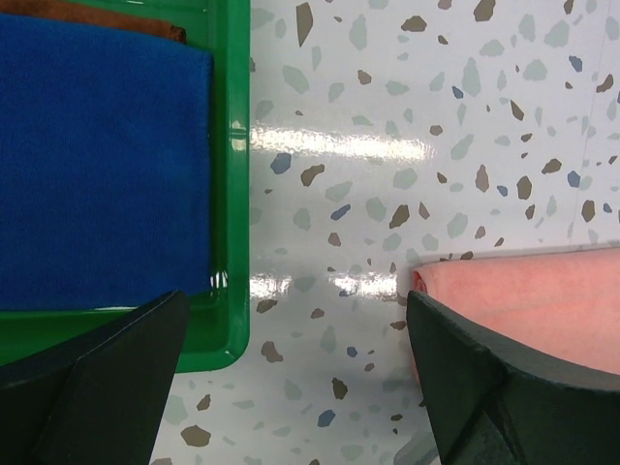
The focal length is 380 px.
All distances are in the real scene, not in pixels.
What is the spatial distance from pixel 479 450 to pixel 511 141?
267mm

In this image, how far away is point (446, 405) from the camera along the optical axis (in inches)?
4.14

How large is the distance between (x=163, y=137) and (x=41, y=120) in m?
0.06

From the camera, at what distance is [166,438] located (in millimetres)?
263

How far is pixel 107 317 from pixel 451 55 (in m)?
0.29

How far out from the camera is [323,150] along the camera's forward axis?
25.8 cm

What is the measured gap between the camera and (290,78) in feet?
0.81

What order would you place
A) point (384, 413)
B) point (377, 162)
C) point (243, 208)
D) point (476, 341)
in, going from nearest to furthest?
point (476, 341) < point (243, 208) < point (377, 162) < point (384, 413)

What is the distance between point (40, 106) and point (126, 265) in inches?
3.53

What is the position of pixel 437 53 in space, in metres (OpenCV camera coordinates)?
(0.086, -0.130, 0.267)

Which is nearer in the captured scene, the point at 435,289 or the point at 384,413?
the point at 435,289

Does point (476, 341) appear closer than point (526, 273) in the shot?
Yes

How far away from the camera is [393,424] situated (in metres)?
0.31

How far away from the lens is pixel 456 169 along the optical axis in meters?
0.28

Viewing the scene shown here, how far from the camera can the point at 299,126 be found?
252 millimetres

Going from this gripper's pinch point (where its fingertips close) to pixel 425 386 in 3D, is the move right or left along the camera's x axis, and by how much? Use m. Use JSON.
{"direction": "right", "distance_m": 0.044}

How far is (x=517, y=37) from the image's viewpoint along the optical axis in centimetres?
28.0

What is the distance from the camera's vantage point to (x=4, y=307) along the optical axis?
195 mm

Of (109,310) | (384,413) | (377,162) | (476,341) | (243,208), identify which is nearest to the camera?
(476,341)

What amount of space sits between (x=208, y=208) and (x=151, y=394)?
0.401ft

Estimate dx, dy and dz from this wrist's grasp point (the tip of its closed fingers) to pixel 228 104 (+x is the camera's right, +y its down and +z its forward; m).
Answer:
(-0.034, -0.088, 0.033)

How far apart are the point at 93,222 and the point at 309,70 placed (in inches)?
6.32

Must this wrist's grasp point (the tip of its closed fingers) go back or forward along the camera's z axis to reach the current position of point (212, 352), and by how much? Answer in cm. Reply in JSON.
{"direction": "forward", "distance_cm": 5.0}

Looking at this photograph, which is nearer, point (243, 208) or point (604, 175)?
point (243, 208)

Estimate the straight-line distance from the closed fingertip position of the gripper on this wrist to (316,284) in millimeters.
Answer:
125

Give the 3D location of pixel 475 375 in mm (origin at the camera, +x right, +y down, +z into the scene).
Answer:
(37, 32, 86)

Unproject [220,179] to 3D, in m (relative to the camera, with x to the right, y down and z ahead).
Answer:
(-0.051, -0.030, 0.202)
